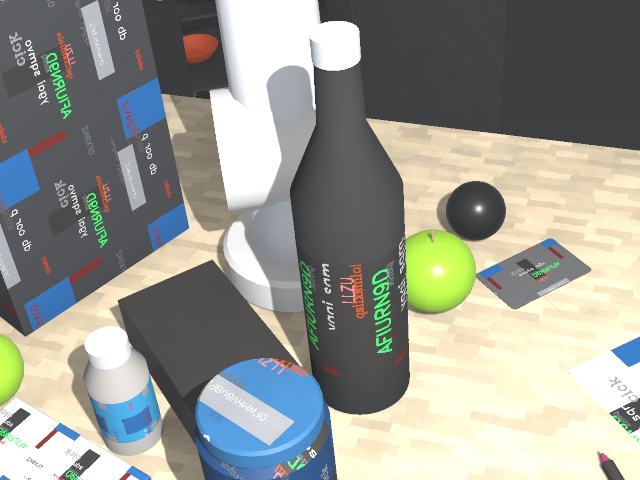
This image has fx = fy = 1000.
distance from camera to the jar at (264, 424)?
~58.7 centimeters
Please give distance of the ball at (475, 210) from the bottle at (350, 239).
~24.9 centimeters
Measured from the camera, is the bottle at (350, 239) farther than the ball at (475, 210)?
no
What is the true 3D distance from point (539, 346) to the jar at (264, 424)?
~29.7 centimeters
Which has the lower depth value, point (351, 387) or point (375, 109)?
point (351, 387)
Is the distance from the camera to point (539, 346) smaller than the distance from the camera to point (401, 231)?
no
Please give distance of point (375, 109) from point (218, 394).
~161.7 centimeters
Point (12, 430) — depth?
~67.0 centimeters
